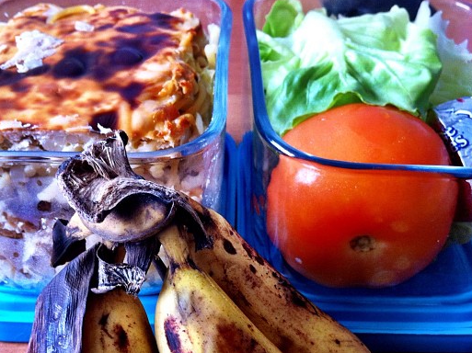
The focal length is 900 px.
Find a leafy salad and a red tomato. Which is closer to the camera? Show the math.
Leafy salad: pixel (362, 62), depth: about 47.4 cm
Red tomato: pixel (362, 201), depth: about 38.9 cm
Compare the depths: 38.9 < 47.4
Closer to the camera: red tomato
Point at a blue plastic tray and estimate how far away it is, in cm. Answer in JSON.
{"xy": [405, 312], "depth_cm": 41.9}
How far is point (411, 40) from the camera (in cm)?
50.4
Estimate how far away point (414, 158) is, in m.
0.40
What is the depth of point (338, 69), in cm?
46.7
